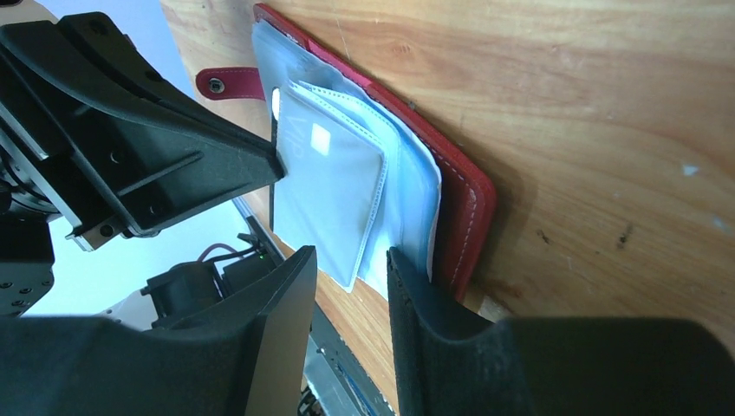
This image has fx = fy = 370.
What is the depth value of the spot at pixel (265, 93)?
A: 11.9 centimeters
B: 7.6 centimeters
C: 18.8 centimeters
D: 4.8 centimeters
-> C
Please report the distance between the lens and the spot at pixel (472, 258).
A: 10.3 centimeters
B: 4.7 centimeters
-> A
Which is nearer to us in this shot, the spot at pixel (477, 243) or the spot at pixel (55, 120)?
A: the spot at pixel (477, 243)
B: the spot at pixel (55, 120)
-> A
